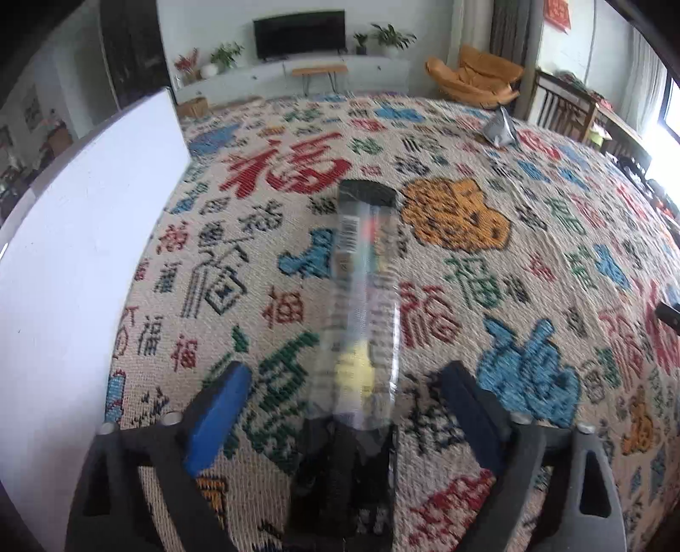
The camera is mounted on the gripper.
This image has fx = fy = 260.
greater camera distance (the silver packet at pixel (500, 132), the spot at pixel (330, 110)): the spot at pixel (330, 110)
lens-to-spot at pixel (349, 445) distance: 8.7 centimetres
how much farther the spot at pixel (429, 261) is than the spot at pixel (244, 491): 6.9 centimetres
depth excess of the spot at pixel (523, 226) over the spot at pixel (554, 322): 4.7 centimetres
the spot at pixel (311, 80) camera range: 183.7 centimetres
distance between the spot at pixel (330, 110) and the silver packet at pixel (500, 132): 23.6 centimetres
